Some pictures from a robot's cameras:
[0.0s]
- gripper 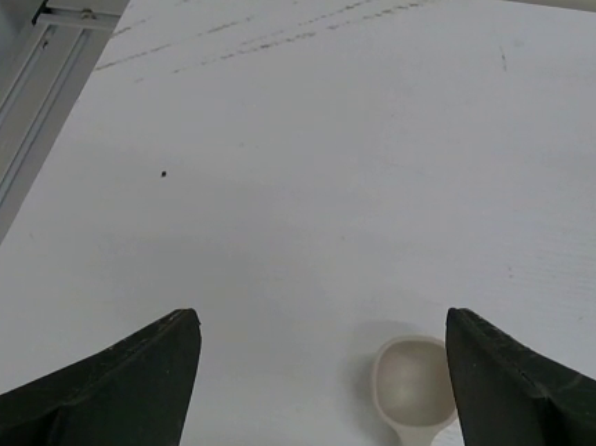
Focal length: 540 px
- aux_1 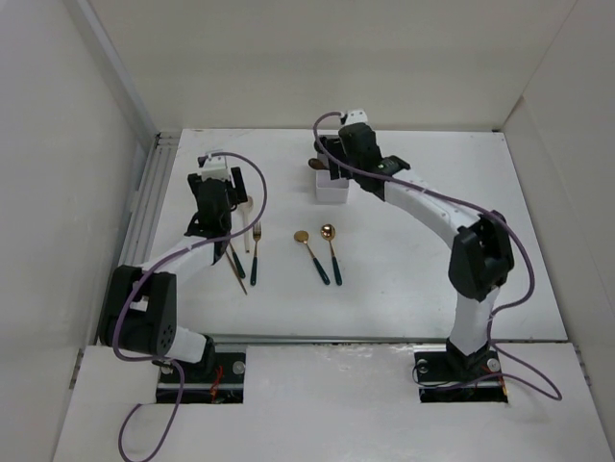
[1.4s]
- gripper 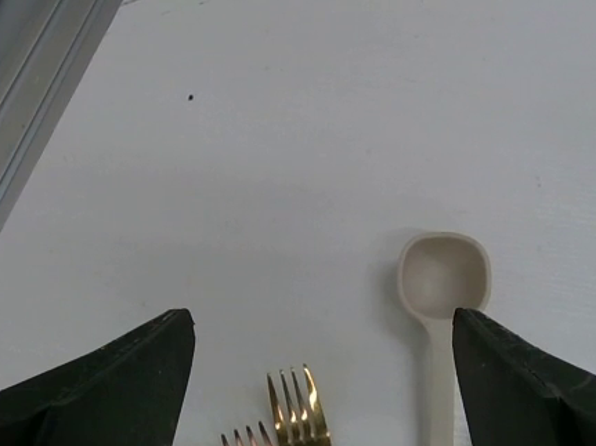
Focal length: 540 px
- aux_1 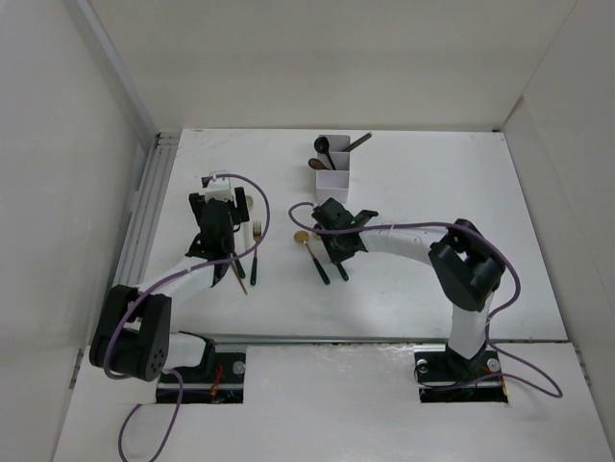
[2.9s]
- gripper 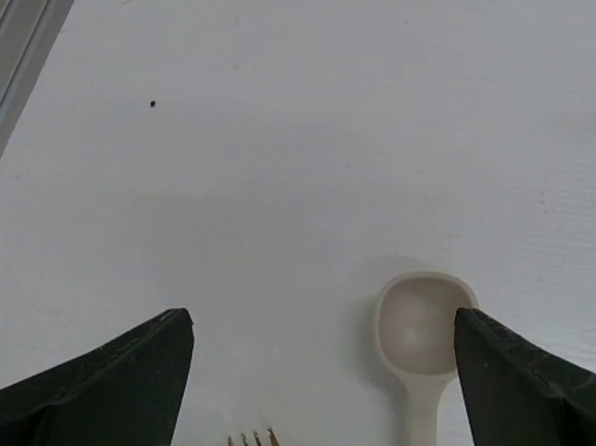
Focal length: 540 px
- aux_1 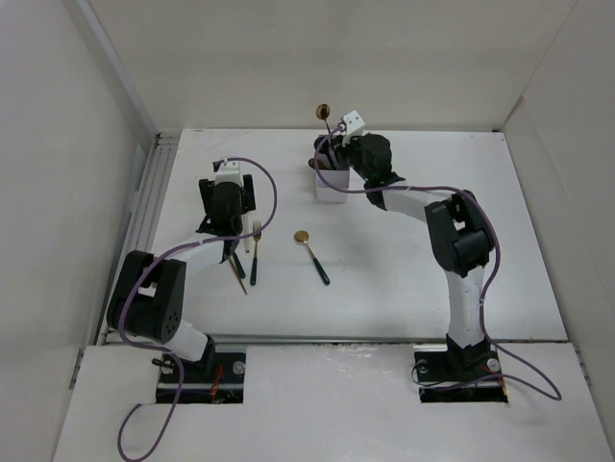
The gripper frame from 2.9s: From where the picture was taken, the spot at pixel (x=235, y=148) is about 30.6 centimetres away.
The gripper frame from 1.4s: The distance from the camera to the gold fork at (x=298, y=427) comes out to 24.8 centimetres.
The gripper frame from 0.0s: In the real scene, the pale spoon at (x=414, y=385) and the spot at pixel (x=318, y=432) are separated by 5.4 centimetres, point to point.
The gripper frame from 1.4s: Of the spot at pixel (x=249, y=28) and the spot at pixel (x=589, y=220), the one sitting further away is the spot at pixel (x=249, y=28).
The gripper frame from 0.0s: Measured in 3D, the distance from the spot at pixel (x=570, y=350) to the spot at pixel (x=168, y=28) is 35.9 centimetres.
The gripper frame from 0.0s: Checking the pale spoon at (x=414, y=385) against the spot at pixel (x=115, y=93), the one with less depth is the pale spoon at (x=414, y=385).
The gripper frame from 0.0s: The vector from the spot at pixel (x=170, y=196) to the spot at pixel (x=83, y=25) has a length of 20.3 centimetres.
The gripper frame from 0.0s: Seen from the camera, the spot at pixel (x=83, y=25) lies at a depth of 46.0 centimetres.
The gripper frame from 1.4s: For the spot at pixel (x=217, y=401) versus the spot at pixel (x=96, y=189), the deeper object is the spot at pixel (x=96, y=189).
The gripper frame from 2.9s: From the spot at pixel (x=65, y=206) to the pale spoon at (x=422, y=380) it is 21.4 centimetres.
